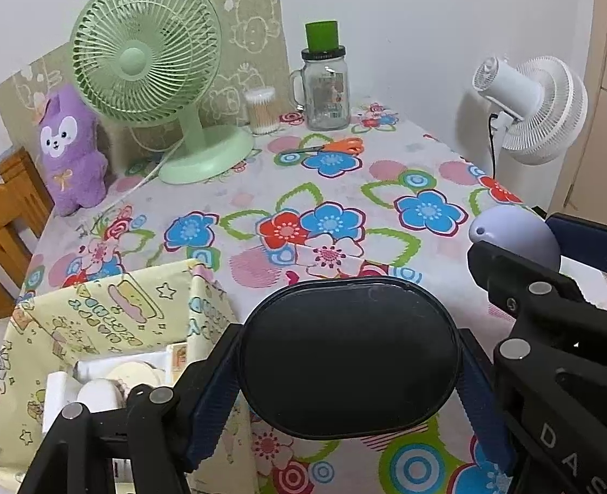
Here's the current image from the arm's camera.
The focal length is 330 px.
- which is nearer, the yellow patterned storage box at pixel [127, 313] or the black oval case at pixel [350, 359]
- the black oval case
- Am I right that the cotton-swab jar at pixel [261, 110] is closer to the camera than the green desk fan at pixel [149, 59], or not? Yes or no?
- no
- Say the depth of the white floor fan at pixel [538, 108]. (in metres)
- about 0.563 metres
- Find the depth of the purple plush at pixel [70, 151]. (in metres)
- about 0.445 metres
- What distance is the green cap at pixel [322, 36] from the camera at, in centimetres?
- about 44.2 centimetres
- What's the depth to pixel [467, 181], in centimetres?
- about 39.2 centimetres
